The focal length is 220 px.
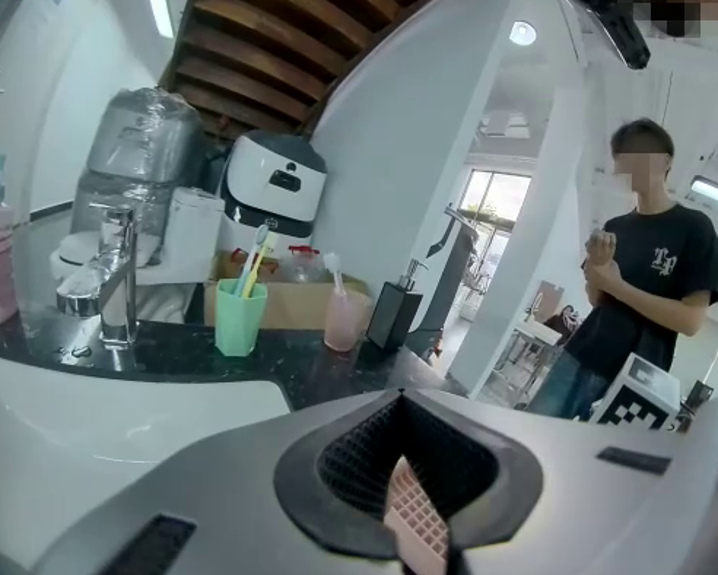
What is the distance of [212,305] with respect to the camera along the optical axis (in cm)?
52.9

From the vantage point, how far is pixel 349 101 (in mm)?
1452

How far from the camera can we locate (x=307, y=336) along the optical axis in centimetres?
40.5

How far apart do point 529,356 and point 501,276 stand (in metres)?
1.84

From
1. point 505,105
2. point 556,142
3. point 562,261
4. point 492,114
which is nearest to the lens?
point 556,142

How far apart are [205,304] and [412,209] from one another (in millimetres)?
746

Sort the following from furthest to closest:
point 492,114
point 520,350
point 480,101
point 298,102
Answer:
1. point 492,114
2. point 520,350
3. point 298,102
4. point 480,101

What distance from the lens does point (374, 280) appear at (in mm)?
925

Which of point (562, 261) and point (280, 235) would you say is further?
point (562, 261)

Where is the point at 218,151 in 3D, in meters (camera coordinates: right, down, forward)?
(-1.236, -1.129, 1.567)

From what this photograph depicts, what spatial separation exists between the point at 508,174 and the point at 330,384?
6584 mm

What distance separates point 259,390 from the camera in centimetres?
26.8

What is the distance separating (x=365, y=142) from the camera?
1.14 meters

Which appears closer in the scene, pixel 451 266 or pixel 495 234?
pixel 451 266

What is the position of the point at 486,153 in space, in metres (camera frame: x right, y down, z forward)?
(3.354, -3.673, 4.721)

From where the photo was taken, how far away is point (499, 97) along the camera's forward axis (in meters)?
2.87

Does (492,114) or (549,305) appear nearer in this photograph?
(492,114)

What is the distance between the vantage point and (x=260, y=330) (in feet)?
1.21

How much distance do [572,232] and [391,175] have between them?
5.75m

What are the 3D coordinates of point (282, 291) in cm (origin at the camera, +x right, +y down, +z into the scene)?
(-23.1, 1.1, 65.8)

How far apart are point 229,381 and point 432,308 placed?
1.29 metres

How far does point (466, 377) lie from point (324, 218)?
144.6cm

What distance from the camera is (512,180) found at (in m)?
4.46
